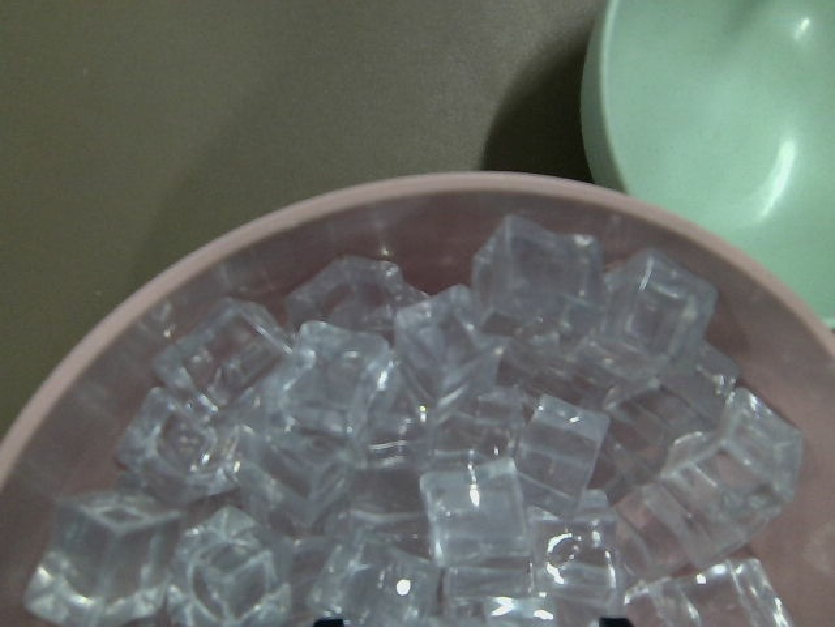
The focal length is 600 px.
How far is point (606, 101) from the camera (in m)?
0.154
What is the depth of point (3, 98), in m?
0.189
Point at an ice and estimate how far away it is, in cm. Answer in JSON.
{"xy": [99, 575], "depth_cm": 13.4}
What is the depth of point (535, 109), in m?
0.212
